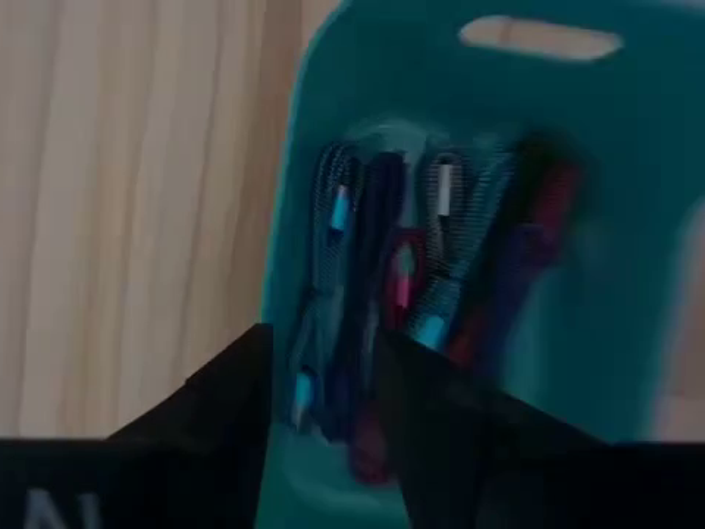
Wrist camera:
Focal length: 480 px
how far in front of the tool tip is the bin near (638, 221), along the approach
0.135 metres.
In which direction and by how much should the end effector translate sideways to align with the bin near (638, 221)?
0.166 metres to the right.
